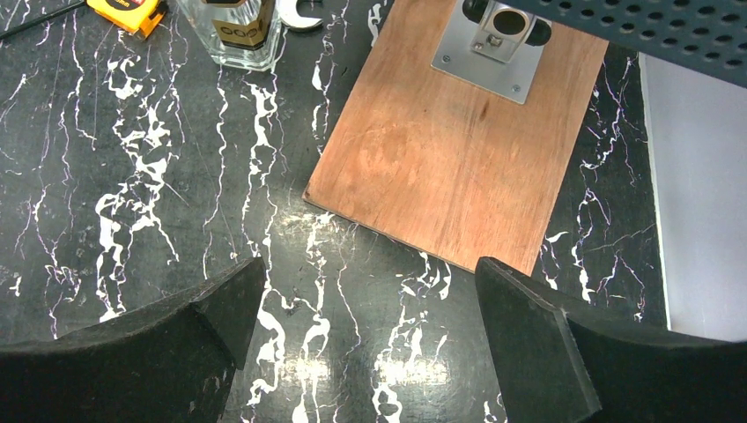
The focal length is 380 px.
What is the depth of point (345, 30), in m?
0.387
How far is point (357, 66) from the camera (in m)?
0.382
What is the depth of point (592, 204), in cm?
37.8
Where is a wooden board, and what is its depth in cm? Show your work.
Location: (442, 165)
Endpoints: (352, 91), (566, 165)
Size in pixels = √((566 - 352)² + (165 - 91)²) = 226 px
True size ≈ 21.8 cm
Distance from the camera = focal length · true size / size in pixels = 380 · 21.8 / 226 = 36.7 cm
